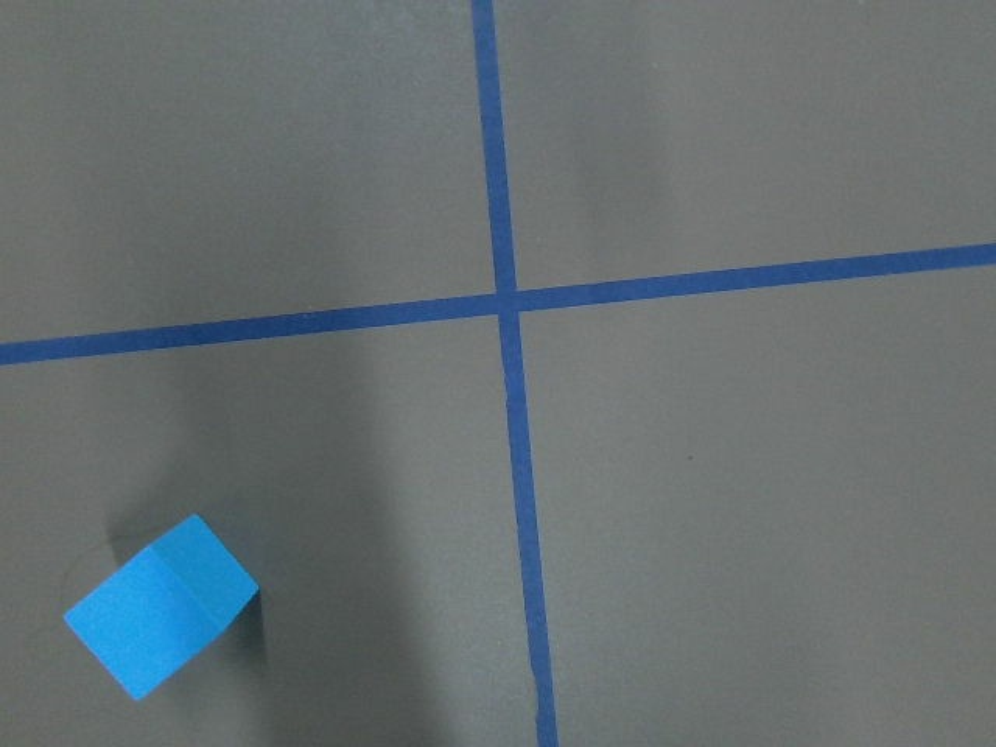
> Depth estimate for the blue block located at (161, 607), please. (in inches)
11.7in.
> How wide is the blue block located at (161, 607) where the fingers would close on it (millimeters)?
48mm.
